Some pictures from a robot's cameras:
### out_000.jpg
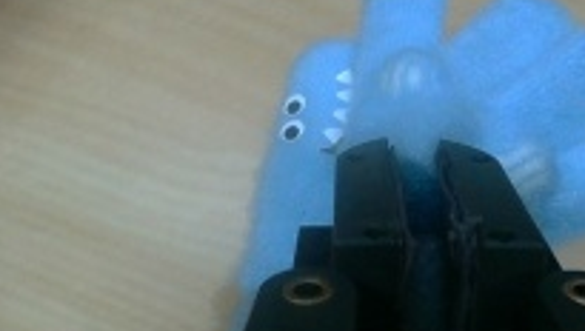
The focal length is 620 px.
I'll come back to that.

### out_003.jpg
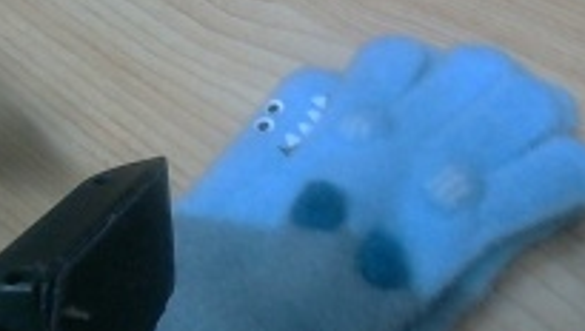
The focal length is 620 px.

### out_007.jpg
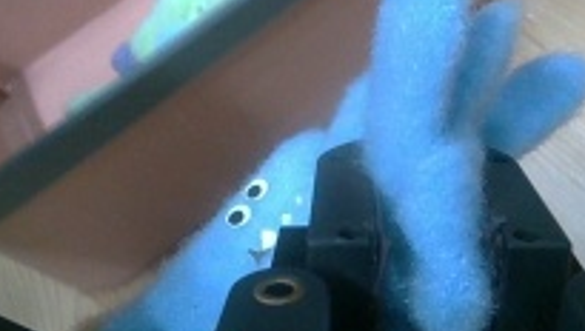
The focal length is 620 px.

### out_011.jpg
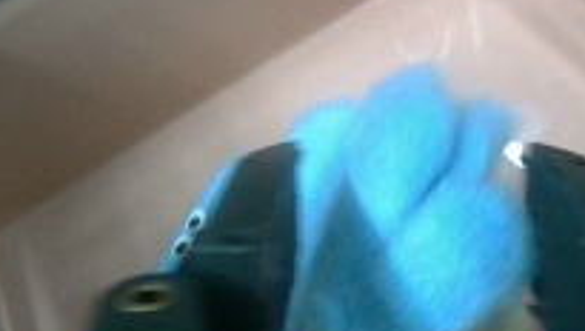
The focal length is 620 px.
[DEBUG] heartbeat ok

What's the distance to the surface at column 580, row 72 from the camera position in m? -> I'd say 0.204 m.
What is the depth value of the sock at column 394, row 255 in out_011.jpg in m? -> Around 0.088 m.
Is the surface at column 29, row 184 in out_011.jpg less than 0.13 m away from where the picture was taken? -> Nope
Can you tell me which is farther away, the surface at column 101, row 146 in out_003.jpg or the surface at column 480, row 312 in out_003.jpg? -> I'd go with the surface at column 101, row 146 in out_003.jpg.
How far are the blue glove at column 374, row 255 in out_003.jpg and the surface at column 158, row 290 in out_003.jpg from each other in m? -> Roughly 0.063 m.
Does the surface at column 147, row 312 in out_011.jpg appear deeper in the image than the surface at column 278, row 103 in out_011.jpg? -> Nope
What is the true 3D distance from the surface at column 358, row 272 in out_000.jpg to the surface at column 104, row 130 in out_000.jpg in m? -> About 0.201 m, straight-line.
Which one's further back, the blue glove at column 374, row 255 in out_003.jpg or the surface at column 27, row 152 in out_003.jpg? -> I'd go with the surface at column 27, row 152 in out_003.jpg.
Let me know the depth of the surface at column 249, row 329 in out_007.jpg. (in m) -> Somewhere near 0.066 m.
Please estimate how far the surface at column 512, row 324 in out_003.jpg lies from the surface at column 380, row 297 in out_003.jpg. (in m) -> My estimate is 0.035 m.
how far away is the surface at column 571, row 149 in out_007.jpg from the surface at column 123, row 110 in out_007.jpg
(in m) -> Around 0.161 m.
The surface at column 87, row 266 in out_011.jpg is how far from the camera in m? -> I'd say 0.225 m.
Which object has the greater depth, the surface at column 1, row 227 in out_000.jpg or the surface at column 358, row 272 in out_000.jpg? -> That would be the surface at column 1, row 227 in out_000.jpg.
